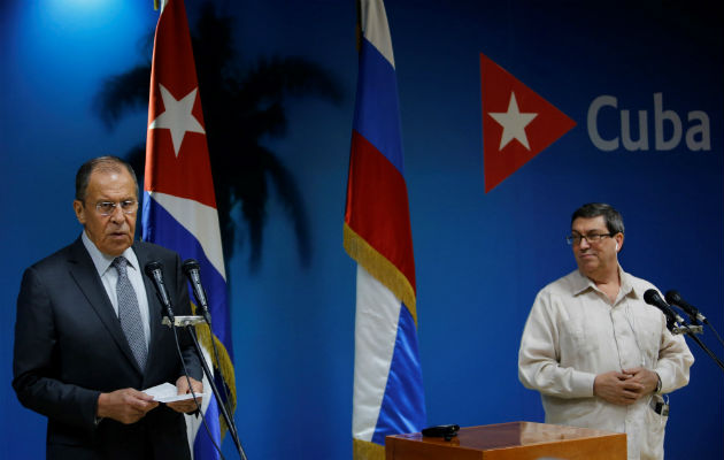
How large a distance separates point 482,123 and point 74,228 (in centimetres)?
236

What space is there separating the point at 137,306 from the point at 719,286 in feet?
12.9

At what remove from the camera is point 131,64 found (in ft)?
13.3

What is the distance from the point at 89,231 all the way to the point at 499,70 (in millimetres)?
2985

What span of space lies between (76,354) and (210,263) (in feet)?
4.16

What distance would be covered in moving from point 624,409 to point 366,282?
1.23 m

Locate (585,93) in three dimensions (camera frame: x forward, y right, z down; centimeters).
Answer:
(489, 138, -84)

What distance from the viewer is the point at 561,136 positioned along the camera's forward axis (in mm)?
4832

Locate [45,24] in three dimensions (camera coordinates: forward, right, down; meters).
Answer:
(3.95, -1.58, -1.02)

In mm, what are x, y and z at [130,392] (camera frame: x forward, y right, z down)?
(2186, -639, 449)

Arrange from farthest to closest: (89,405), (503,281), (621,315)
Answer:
(503,281) → (621,315) → (89,405)

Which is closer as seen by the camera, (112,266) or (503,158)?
(112,266)

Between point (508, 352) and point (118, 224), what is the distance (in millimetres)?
2845

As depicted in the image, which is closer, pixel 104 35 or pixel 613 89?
pixel 104 35

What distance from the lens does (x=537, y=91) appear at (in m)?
4.80

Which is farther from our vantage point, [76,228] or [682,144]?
[682,144]

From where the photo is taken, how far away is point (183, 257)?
11.4 ft

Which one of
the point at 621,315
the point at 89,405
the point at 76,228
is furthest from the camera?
the point at 76,228

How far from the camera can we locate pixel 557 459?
7.22 feet

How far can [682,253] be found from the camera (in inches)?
195

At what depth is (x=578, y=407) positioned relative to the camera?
3.20 m

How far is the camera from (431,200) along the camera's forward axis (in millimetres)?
4582

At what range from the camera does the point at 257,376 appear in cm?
420
